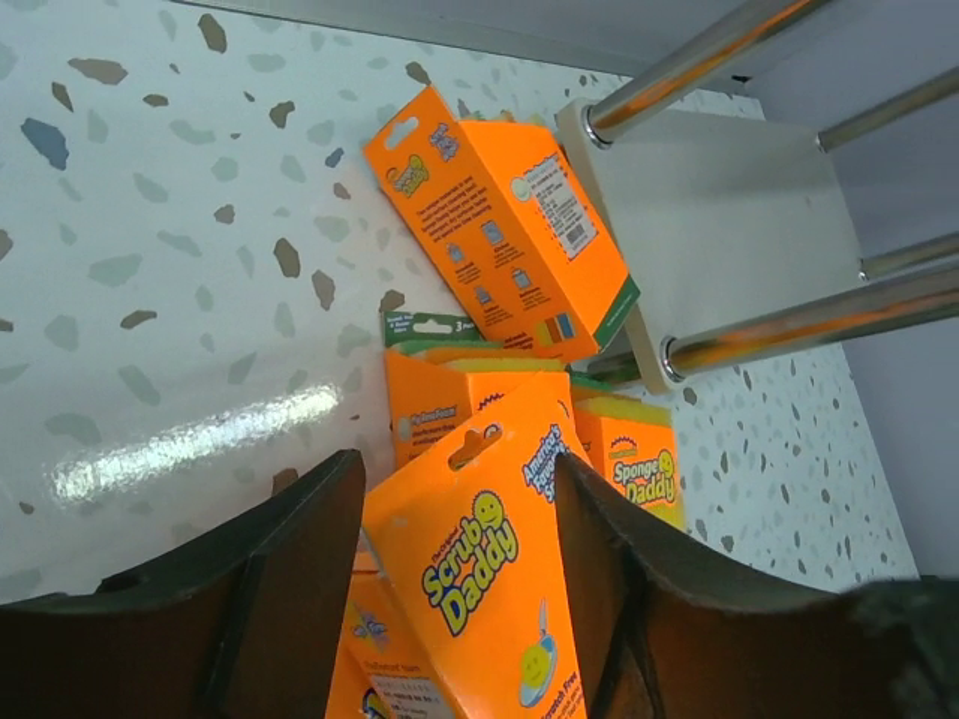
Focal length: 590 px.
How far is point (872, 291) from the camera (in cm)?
28.3
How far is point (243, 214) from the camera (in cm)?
28.0
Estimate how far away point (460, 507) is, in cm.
17.2
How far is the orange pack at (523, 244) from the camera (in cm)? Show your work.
Physical size ~ 15.8 cm
Endpoints: (421, 93), (596, 351)
Apparent size = sqrt((596 - 421)**2 + (351 - 93)**2) = 312 px
Distance from the camera = focal length * physical size / apparent size = 590 * 15.8 / 312 = 29.9 cm
